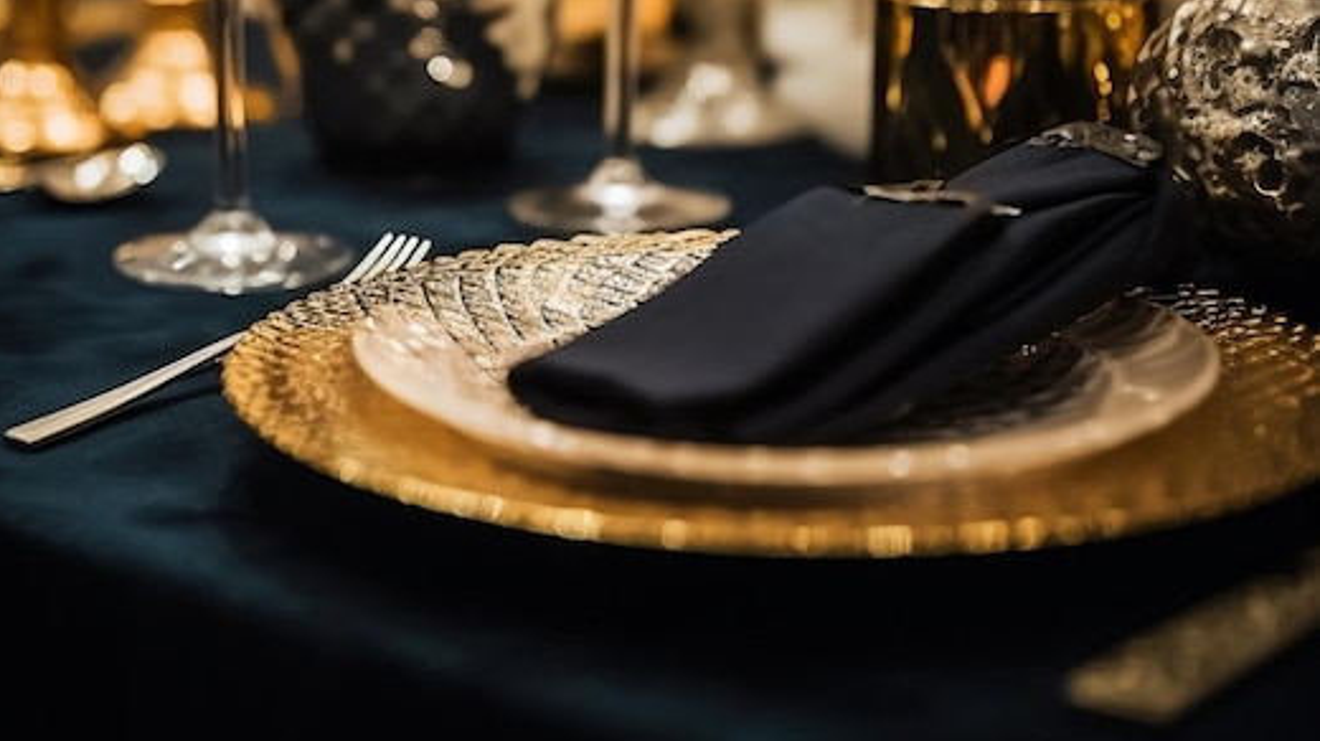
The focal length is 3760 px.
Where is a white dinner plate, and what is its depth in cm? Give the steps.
Pixel: (932, 442)
Edges: (361, 366), (1191, 404)
Size in the image = √((1191 - 361)² + (404 - 366)²) = 831 px
True size ≈ 21.4 cm
Distance = focal length × true size / size in the image = 3760 × 21.4 / 831 = 96.8 cm
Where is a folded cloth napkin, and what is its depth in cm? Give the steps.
Pixel: (874, 298)
Edges: (529, 409), (1189, 196)
Size in the image = √((1189 - 529)² + (409 - 196)²) = 694 px
True size ≈ 18.1 cm
Distance = focal length × true size / size in the image = 3760 × 18.1 / 694 = 98.1 cm
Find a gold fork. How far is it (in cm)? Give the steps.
Pixel: (206, 354)
Edges: (8, 440), (430, 242)
Size in the image = √((430 - 8)² + (440 - 242)²) = 466 px
True size ≈ 13.1 cm
Distance = focal length × true size / size in the image = 3760 × 13.1 / 466 = 105.7 cm
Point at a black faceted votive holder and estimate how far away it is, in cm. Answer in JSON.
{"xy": [420, 1], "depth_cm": 136.0}
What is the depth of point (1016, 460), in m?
0.921
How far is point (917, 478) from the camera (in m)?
0.917
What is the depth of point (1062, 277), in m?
1.014
